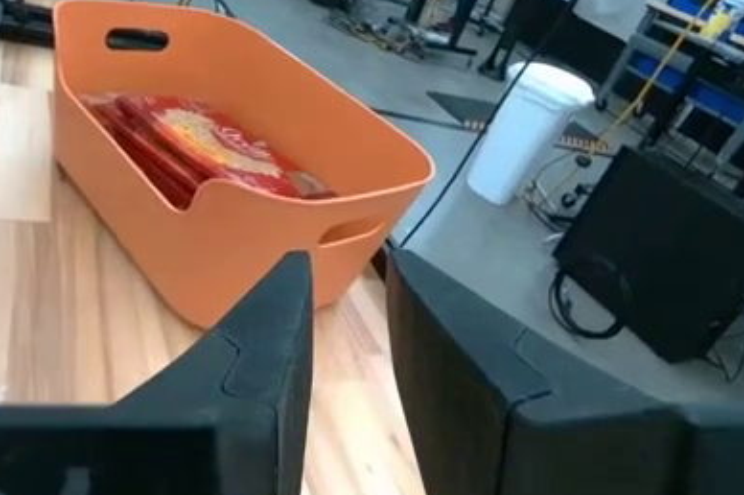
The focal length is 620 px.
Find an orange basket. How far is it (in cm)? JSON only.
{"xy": [137, 47], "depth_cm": 52.8}
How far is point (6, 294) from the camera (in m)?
0.362
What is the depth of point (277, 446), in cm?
6.3
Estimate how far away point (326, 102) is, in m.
0.492
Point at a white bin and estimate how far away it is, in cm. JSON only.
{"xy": [551, 94], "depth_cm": 255.2}
